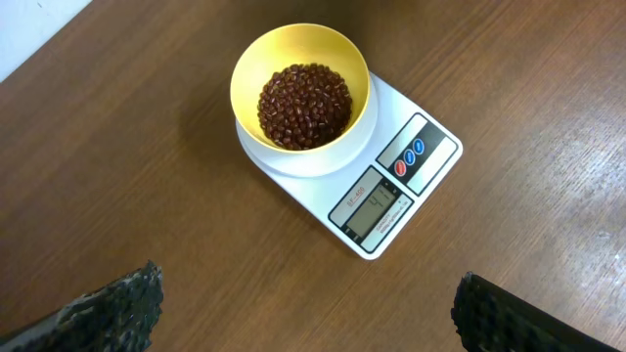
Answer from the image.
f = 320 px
lens-to-surface at (585, 132) distance (inches):
12.8
the surface at (321, 324) range from camera (inches):
12.0
the surface at (83, 54) distance from viewpoint (inches):
15.7
the surface at (300, 72) z-depth (inches):
12.4
